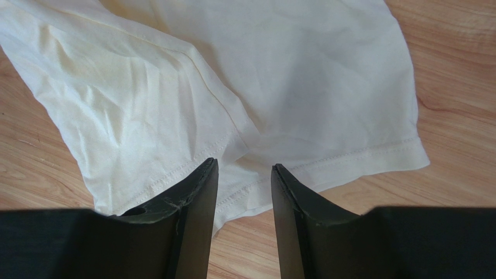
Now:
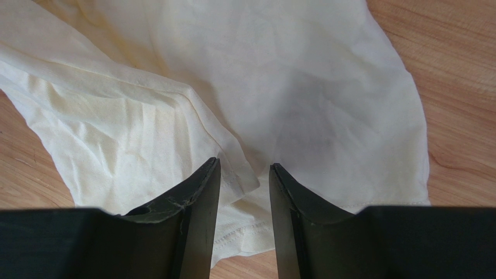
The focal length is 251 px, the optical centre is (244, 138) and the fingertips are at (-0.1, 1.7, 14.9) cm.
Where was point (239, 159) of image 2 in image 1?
[241, 117]
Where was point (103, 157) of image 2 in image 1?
[110, 125]
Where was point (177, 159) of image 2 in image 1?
[182, 121]
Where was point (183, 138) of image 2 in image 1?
[187, 100]
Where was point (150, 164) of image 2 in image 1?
[156, 129]
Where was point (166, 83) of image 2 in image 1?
[171, 40]
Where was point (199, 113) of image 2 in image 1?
[202, 73]
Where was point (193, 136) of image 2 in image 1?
[196, 98]
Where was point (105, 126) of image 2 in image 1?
[111, 91]
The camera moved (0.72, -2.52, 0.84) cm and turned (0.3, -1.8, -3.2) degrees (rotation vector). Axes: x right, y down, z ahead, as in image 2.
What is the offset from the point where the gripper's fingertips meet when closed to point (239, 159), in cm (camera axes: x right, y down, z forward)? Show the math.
Match in image 1: (241, 117)
Lens distortion: small
With the camera's turn undone = (241, 117) rotated by (-0.3, 1.8, 3.2) degrees = (250, 118)
Shift in y = 118 - 159 = -41 px
Pixels from centre = 118 - 138 = -20 px
Depth = (focal length * move down - pixels from centre * move ahead) / shift = (251 * (-2.52) - (-20) * 0.84) / (-41) = (-632.52 - (-16.8)) / (-41) = -615.72 / (-41) = 15.0 cm
Right of the camera = (x - centre x) * depth / focal length = (239 - 244) * 15.0 / 251 = -0.3 cm
Down from the camera = (y - centre y) * depth / focal length = (159 - 138) * 15.0 / 251 = 1.3 cm
Offset = (right, down, depth) - fingertips = (-0.3, 1.3, 15.0) - (-0.1, 1.7, 14.9) = (-0.2, -0.4, 0.1) cm
Would the fingertips close on that exact spot? yes
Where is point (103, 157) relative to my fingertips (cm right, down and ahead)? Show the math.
Match in image 1: (110, 125)
Lens distortion: small
With the camera's turn undone = (110, 125) rotated by (-0.3, 1.8, 3.2) degrees = (121, 119)
Shift in y = 119 - 157 = -38 px
Pixels from centre = 119 - 138 = -19 px
Depth = (focal length * move down - pixels from centre * move ahead) / shift = (251 * (-2.52) - (-19) * 0.84) / (-38) = (-632.52 - (-15.96)) / (-38) = -616.56 / (-38) = 16.2 cm
Right of the camera = (x - centre x) * depth / focal length = (103 - 244) * 16.2 / 251 = -9.1 cm
Down from the camera = (y - centre y) * depth / focal length = (157 - 138) * 16.2 / 251 = 1.2 cm
Offset = (right, down, depth) - fingertips = (-9.1, 1.2, 16.2) - (-0.1, 1.7, 14.9) = (-9.0, -0.5, 1.3) cm
Would the fingertips close on that exact spot? no
